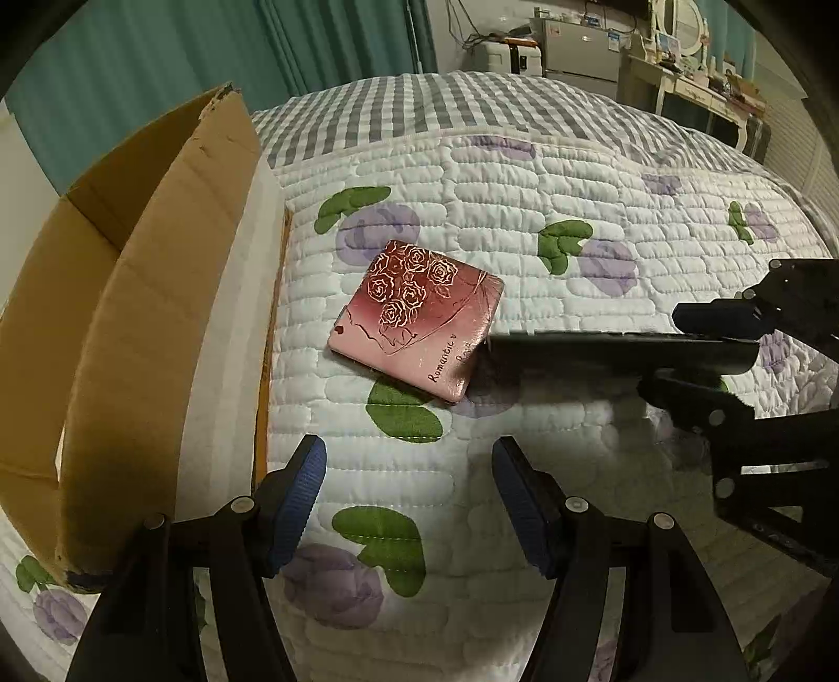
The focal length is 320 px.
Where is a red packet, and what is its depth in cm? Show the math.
Location: (420, 311)
Opposite edges: (356, 290), (480, 342)
Span in pixels = sqrt((480 - 356)^2 + (342 - 290)^2) = 134 px
Physical span ≈ 6.1 cm
Depth = focal length * physical span / span in pixels = 320 * 6.1 / 134 = 14.6 cm
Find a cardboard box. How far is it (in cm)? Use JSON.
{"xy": [129, 344], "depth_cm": 6.8}
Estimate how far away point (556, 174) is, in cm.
17.2
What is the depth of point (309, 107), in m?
0.275
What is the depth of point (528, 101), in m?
0.212
